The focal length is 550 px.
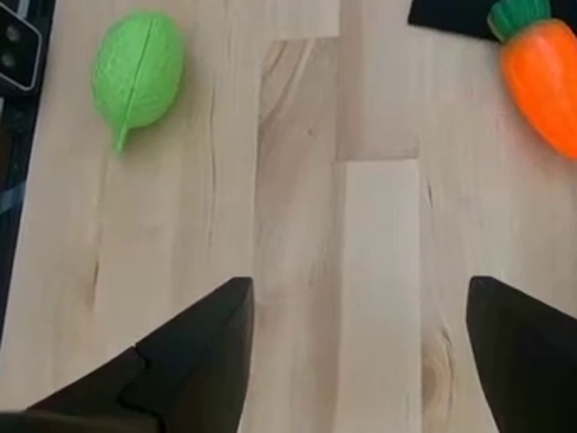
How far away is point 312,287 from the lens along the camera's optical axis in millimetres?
288

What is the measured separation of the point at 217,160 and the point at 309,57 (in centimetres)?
8.2

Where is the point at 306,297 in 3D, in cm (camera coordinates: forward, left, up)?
(28.8, -1.0, -4.3)

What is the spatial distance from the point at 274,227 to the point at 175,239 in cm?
5.8

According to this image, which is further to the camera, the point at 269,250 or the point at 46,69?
the point at 46,69

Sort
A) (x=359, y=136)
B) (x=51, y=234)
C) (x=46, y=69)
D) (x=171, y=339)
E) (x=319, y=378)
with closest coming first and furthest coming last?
1. (x=171, y=339)
2. (x=319, y=378)
3. (x=359, y=136)
4. (x=51, y=234)
5. (x=46, y=69)

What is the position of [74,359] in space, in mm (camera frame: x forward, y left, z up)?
(308, 118, -79)

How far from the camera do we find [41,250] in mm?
330

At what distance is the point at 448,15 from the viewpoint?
1.000 ft

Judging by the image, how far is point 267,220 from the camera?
0.995 ft

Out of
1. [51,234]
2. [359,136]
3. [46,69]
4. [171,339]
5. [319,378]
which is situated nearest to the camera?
[171,339]

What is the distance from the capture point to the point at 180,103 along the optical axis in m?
0.333

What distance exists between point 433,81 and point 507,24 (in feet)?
0.162

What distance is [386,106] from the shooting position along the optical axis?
302 millimetres

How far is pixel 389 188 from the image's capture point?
0.956 ft

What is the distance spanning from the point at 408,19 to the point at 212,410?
0.285 m

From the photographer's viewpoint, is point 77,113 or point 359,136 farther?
point 77,113

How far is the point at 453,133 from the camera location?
0.954ft

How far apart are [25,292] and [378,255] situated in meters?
0.205

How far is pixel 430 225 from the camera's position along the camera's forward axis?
0.926 feet

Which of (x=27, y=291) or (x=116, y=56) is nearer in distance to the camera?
(x=116, y=56)

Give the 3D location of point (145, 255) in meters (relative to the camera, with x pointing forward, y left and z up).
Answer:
(0.314, 0.081, -0.022)

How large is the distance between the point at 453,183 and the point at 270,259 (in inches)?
4.18
